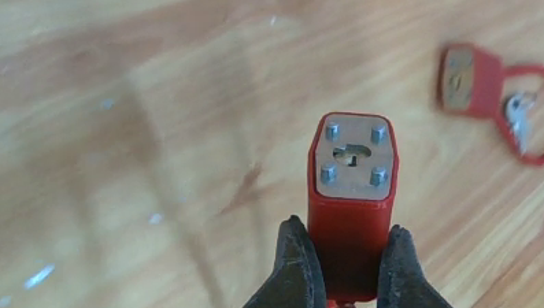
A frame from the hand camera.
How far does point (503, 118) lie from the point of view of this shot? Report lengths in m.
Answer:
Roughly 0.318 m.
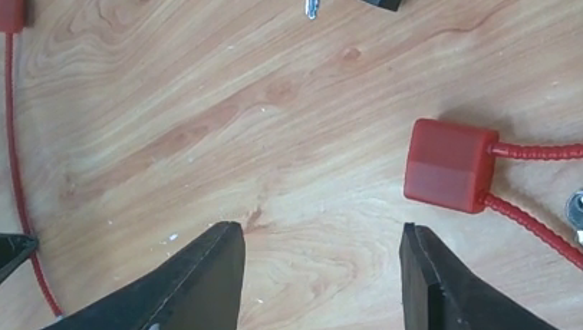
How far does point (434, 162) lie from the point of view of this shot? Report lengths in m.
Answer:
Roughly 0.238 m.
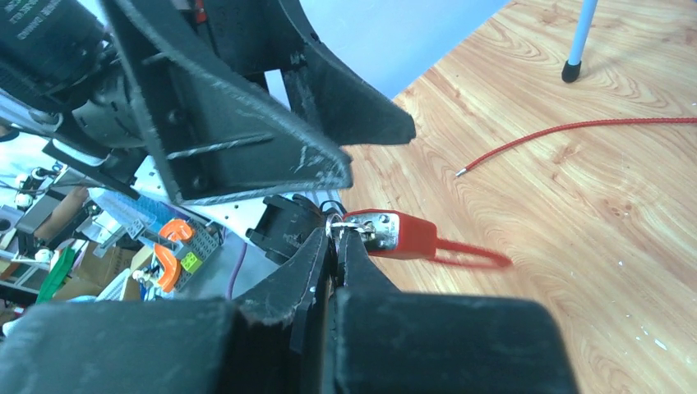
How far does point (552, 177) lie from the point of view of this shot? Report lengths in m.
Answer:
Roughly 0.401 m.
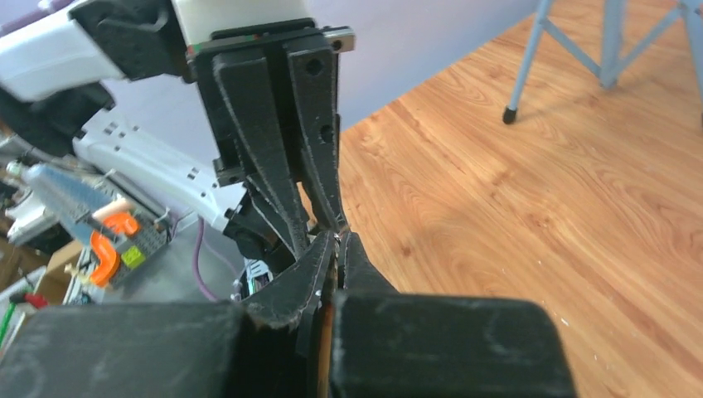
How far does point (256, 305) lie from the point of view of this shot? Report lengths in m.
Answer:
Roughly 0.071 m.
